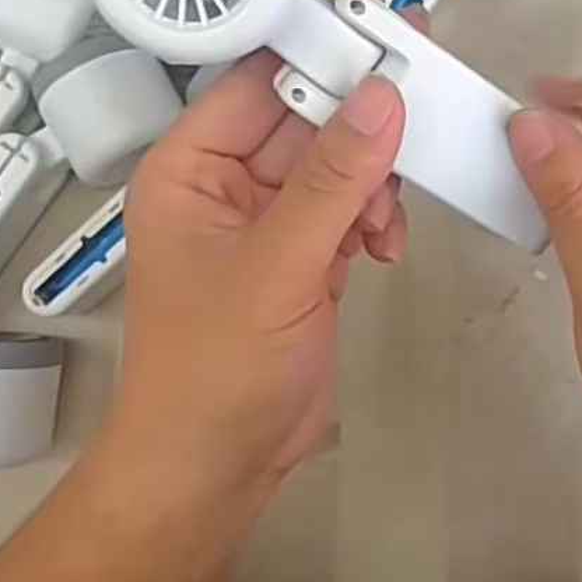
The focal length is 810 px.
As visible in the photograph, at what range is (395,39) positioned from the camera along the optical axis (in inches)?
8.60

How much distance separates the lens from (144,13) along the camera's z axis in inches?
8.38

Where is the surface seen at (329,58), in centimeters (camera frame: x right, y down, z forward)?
(1.1, -6.6, 22.5)

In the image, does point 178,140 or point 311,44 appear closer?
point 311,44

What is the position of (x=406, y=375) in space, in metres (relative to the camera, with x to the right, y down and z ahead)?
(0.059, 0.042, 0.414)

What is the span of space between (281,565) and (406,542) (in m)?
0.061

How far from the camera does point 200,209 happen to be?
241mm

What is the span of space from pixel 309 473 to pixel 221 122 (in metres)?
0.223

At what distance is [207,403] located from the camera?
0.232 metres

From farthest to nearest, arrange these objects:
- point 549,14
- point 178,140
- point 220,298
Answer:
point 549,14, point 178,140, point 220,298

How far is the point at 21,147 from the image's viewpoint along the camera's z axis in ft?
1.267

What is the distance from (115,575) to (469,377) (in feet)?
0.673

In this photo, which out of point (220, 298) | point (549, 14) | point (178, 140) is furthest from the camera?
point (549, 14)

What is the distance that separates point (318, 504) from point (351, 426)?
4.0cm

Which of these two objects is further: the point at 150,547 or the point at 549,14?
the point at 549,14

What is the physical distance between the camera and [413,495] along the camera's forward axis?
1.354ft

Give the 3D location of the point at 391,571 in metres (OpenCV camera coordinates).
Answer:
(0.051, 0.135, 0.417)

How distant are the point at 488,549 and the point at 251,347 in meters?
0.247

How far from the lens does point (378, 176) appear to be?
0.221 m

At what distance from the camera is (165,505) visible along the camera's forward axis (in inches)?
9.91

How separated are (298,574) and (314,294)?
0.241m

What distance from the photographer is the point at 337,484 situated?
0.416 m
